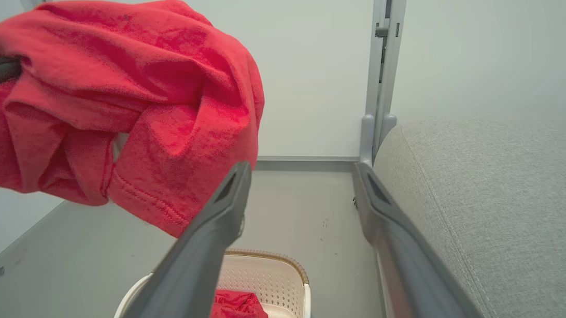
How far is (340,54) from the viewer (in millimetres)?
714

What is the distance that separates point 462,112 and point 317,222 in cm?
54.8

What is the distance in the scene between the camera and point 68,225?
84.1 centimetres

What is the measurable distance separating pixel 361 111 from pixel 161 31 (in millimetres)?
709

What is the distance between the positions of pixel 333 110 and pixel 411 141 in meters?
0.377

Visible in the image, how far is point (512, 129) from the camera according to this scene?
1.305 feet

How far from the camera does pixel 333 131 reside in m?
0.843

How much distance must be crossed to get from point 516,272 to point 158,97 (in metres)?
0.335

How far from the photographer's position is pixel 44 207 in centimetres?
74.4

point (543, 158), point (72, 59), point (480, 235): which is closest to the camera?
point (72, 59)

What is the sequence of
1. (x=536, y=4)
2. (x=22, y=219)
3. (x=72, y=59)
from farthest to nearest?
(x=22, y=219) > (x=536, y=4) > (x=72, y=59)

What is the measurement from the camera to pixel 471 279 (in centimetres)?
24.3

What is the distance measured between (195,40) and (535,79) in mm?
915

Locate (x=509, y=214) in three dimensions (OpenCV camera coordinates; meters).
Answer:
(0.250, 0.062, 0.270)

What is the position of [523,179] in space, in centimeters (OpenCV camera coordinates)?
(30.0, 2.6, 30.2)

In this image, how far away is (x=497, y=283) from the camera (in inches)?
8.92

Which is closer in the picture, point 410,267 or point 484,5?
point 410,267

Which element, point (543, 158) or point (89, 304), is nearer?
point (543, 158)

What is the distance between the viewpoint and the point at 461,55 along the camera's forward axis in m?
0.660

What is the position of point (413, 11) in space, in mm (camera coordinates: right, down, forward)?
(338, -383, 628)

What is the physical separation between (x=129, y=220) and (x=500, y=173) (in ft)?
3.085

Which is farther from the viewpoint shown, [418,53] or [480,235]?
[418,53]

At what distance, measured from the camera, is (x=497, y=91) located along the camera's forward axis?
0.690 meters
